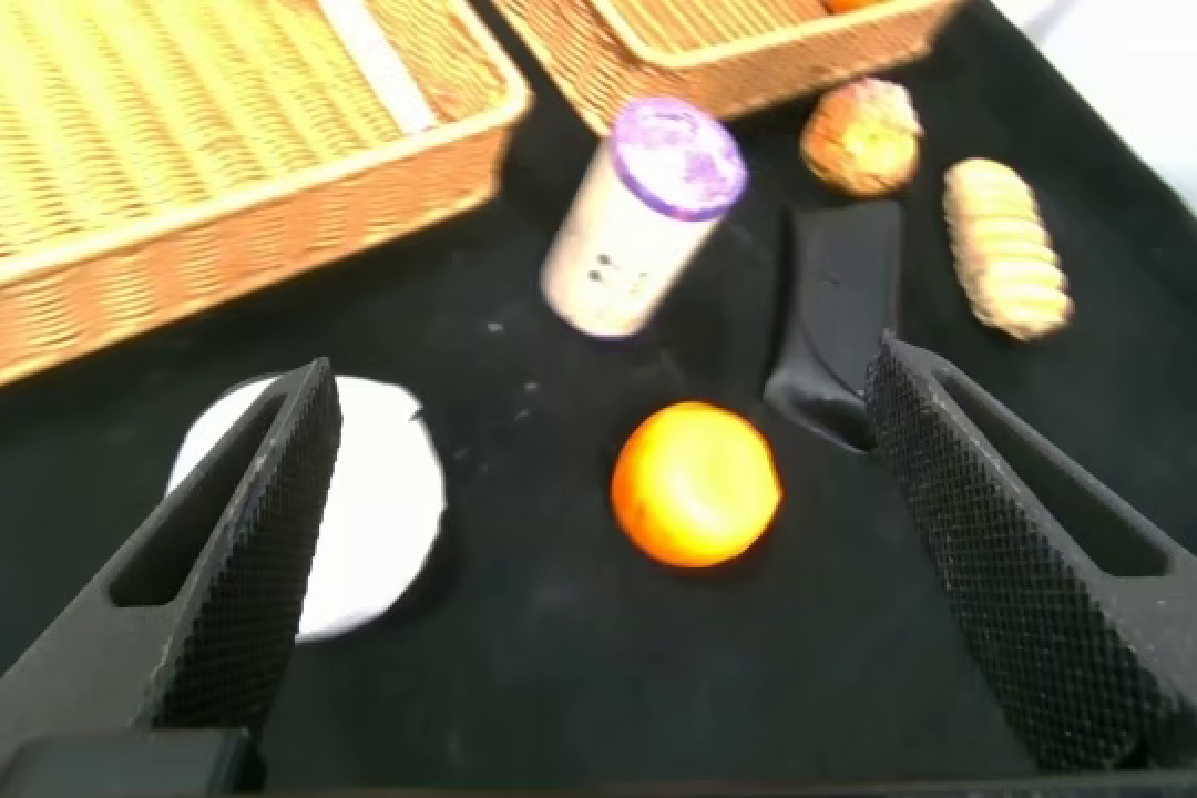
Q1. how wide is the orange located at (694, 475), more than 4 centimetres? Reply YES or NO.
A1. YES.

